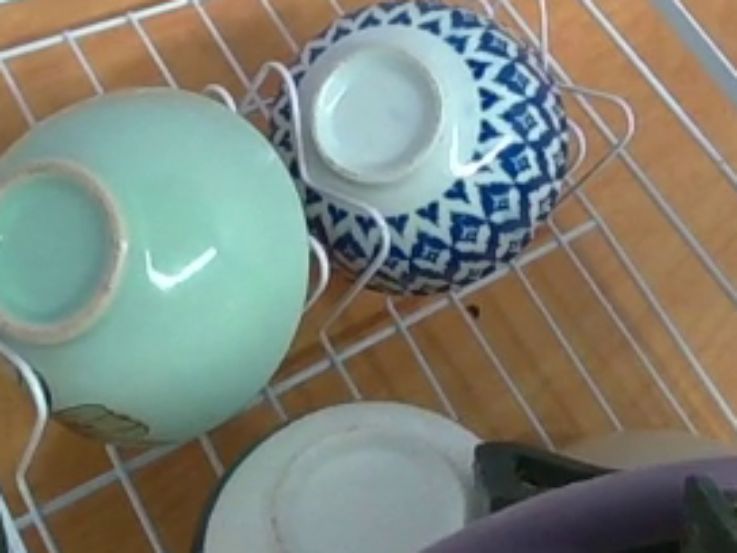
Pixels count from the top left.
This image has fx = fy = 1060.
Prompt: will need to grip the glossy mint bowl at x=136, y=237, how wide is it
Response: approximately 9.9 cm

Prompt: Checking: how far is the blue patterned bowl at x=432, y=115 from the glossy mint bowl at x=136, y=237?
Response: approximately 11.5 cm

